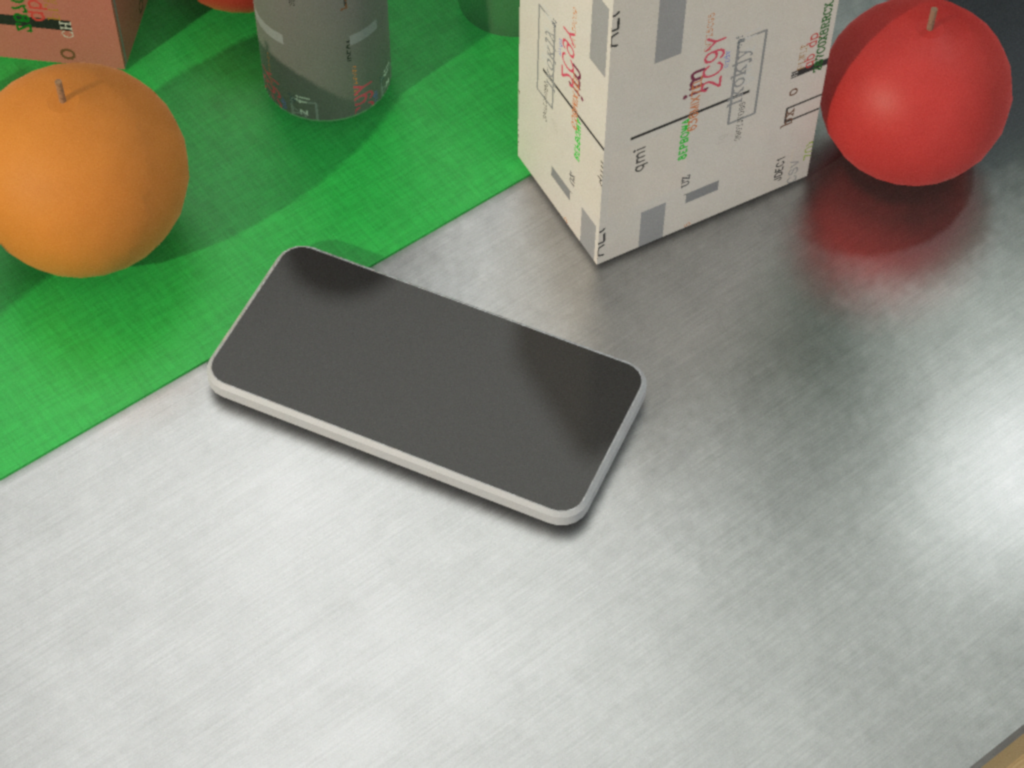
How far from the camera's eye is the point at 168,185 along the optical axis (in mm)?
779

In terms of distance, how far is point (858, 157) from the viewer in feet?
2.687

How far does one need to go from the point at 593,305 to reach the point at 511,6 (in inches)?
5.75

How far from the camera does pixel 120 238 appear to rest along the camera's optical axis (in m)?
0.772

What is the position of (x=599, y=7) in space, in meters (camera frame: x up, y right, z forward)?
(0.128, 0.030, 0.716)

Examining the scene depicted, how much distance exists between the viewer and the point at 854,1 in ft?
2.973

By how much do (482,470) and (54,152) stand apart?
19.2 cm

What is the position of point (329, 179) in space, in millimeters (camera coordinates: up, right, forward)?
(82, -73, 843)

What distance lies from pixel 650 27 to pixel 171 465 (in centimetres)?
23.3

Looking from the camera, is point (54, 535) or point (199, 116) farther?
point (199, 116)

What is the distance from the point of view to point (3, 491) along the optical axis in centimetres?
75.7

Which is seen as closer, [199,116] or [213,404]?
[213,404]

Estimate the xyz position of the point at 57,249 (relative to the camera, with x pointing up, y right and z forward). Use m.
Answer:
(0.049, -0.167, 0.770)

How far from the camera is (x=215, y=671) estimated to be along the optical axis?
2.346 feet

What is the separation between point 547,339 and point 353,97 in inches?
5.52

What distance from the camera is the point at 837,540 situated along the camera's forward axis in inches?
29.42

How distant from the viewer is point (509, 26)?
2.901 ft

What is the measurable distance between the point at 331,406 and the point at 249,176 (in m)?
0.125

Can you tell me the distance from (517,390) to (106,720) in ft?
0.623

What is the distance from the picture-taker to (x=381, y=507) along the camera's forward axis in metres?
0.754

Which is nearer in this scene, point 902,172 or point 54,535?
point 54,535
